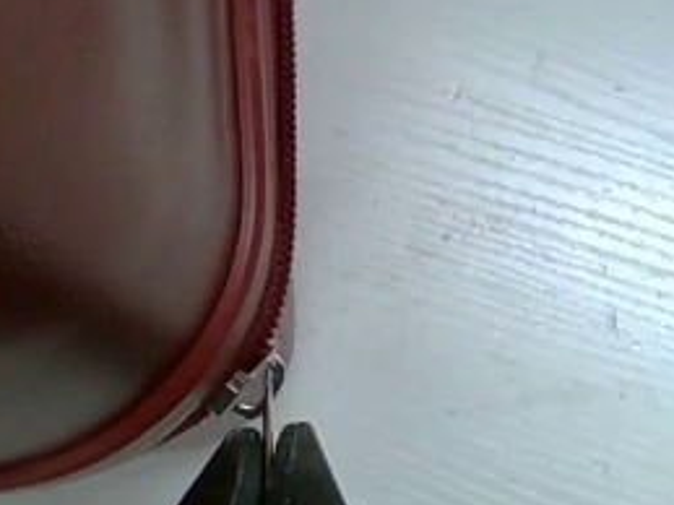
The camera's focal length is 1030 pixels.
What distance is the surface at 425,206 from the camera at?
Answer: about 28.6 centimetres
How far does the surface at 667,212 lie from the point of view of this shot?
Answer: about 28.3 centimetres
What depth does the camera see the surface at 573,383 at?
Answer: about 27.3 centimetres
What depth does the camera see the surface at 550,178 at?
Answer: about 28.7 centimetres
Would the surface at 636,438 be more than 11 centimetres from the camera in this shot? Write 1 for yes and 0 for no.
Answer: 1
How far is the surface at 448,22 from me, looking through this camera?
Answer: about 29.8 centimetres
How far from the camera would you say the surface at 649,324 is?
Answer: about 27.6 centimetres
